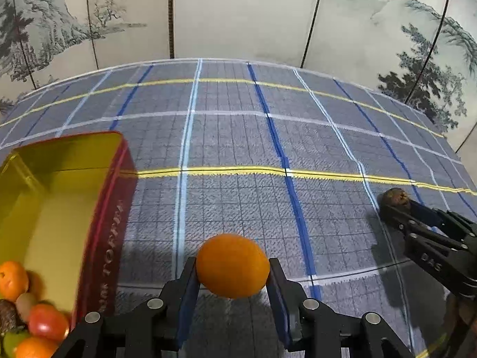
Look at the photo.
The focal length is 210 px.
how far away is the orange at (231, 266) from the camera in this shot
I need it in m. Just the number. 0.09
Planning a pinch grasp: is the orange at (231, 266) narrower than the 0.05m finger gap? yes
